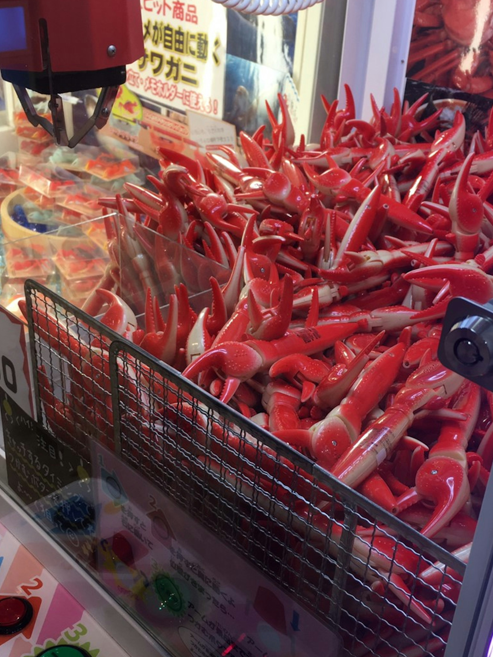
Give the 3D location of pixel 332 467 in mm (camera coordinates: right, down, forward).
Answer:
(87, 140, 755)

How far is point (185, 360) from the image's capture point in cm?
93

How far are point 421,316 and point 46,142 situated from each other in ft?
4.07

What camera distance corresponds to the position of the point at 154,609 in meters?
0.99

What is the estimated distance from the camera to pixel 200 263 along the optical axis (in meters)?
1.11

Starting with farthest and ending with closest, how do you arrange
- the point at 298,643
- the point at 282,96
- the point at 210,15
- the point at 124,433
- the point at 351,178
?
the point at 210,15, the point at 282,96, the point at 351,178, the point at 124,433, the point at 298,643

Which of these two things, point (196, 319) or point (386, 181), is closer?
point (196, 319)

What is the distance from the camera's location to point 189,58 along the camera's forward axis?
1926 mm

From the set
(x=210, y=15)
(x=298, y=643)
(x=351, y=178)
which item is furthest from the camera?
(x=210, y=15)

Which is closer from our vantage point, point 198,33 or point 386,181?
point 386,181

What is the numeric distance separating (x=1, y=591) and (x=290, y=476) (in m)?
0.60

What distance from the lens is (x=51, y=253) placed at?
123 cm

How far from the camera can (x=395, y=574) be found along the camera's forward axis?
0.67 meters

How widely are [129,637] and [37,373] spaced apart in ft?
1.26

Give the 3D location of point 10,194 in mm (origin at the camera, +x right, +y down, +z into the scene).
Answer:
(-515, -292, 1657)

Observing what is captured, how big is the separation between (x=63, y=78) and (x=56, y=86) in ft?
0.04

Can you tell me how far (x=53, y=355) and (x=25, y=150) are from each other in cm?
102

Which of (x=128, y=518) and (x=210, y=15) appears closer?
(x=128, y=518)

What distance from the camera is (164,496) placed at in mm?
886

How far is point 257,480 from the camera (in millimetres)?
772

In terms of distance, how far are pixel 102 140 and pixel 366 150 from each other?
2.80 feet

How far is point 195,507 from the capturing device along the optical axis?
86 cm

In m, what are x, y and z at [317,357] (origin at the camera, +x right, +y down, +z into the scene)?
(0.09, 0.04, 0.92)
